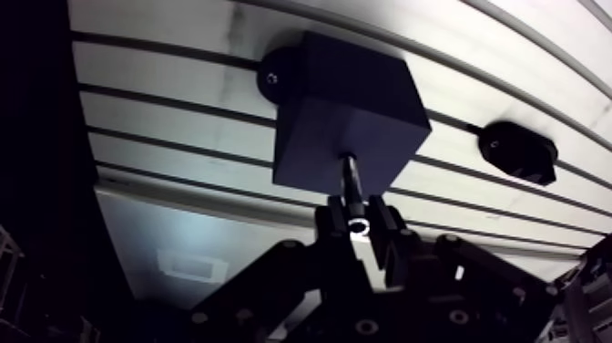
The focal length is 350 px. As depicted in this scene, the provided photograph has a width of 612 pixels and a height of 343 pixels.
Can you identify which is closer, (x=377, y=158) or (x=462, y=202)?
(x=377, y=158)

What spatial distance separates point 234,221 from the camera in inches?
14.45

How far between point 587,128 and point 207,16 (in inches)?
14.13

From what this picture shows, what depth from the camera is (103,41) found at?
0.710 ft

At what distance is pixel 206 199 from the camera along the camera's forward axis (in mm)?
360

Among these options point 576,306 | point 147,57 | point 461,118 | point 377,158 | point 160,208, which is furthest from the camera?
point 576,306

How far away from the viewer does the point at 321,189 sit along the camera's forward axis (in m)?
0.225

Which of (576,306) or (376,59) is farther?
(576,306)

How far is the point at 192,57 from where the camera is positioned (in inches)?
9.05

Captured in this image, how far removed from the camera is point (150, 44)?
224mm

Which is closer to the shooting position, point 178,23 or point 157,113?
point 178,23

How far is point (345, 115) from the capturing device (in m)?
0.177

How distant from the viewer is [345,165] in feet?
0.631

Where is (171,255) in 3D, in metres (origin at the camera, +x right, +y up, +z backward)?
(-0.165, -0.109, -0.446)

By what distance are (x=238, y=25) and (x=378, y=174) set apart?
130mm

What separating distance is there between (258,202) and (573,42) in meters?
0.333

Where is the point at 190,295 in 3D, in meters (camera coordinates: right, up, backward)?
(-0.177, -0.208, -0.565)

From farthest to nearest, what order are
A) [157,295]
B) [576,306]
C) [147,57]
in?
[576,306]
[157,295]
[147,57]

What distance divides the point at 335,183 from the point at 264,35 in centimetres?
10.7

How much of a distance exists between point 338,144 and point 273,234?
219 millimetres

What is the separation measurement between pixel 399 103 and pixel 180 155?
0.669 ft

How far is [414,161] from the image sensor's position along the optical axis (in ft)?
1.010

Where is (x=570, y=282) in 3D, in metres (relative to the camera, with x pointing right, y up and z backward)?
(0.570, -0.220, -0.525)
